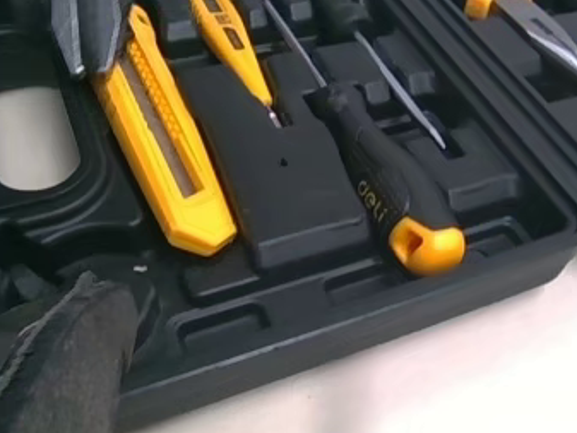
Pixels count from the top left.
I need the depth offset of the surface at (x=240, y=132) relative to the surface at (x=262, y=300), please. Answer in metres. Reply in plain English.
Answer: The distance from the camera to the surface at (x=240, y=132) exceeds that to the surface at (x=262, y=300) by 0.038 meters.
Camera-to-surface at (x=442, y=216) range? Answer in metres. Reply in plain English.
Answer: The surface at (x=442, y=216) is at a depth of 0.202 meters.
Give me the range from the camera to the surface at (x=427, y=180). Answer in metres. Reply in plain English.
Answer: The estimated depth of the surface at (x=427, y=180) from the camera is 0.212 meters.
